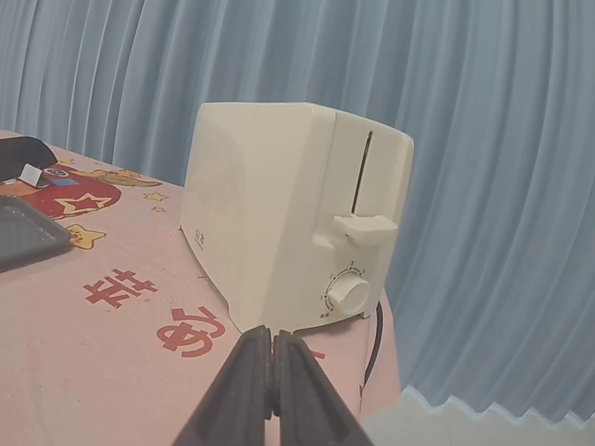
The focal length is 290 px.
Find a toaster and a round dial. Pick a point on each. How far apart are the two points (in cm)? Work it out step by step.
Toaster: pixel (295, 192), depth ≈ 16.3 cm
Round dial: pixel (347, 296), depth ≈ 18.3 cm
Difference in the image plane ≈ 7.9 cm
Depth difference = 18.3 - 16.3 = 2.0 cm
Total distance = √(difference in the image plane² + depth difference²) = √(7.9² + 2.0²) = 8.1 cm
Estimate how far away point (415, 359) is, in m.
0.927
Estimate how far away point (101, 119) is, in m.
1.242
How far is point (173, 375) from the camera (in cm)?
13.3
